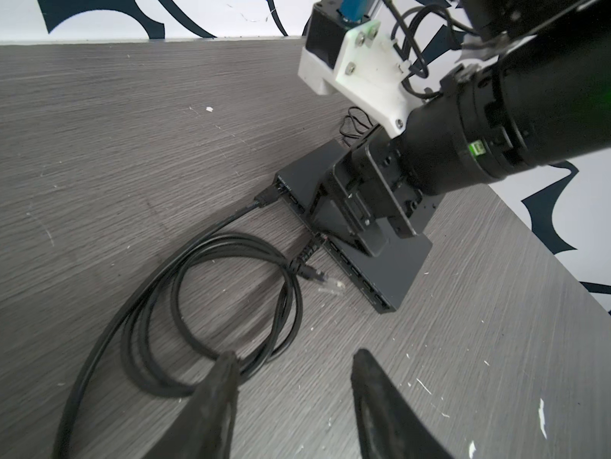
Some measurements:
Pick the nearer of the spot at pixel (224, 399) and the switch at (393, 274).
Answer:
the spot at pixel (224, 399)
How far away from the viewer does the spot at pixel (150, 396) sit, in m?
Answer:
roughly 0.154 meters
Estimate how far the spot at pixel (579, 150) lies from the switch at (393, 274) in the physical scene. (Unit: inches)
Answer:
roughly 6.1 inches
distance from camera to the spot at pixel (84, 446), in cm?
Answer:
roughly 13.4 centimeters
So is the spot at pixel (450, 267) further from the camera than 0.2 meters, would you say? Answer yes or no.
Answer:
yes
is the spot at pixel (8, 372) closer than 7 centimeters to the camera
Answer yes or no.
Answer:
no
